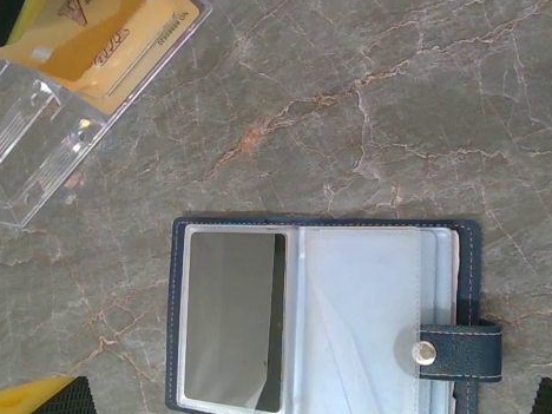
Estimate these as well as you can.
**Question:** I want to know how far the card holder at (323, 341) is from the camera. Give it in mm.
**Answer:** 207 mm.

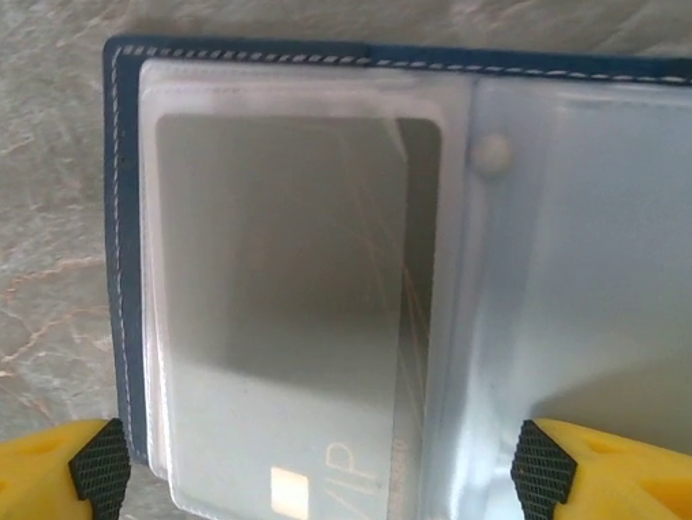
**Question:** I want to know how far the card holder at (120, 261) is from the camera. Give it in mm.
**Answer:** 124 mm.

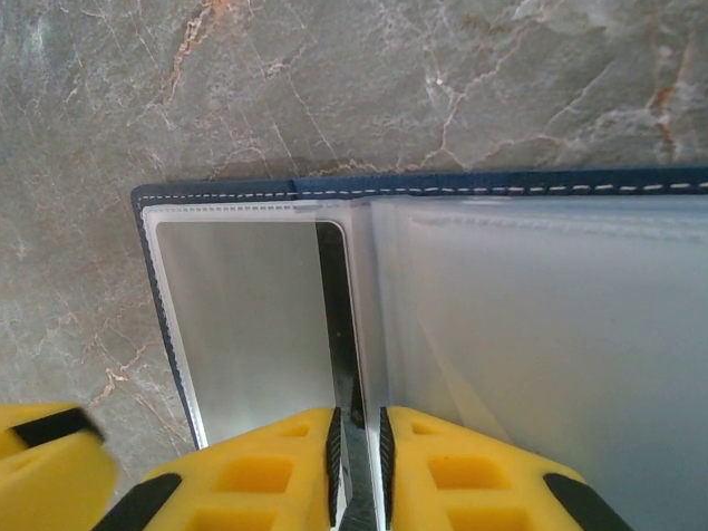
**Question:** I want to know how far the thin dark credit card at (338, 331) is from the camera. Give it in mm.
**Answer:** 94 mm.

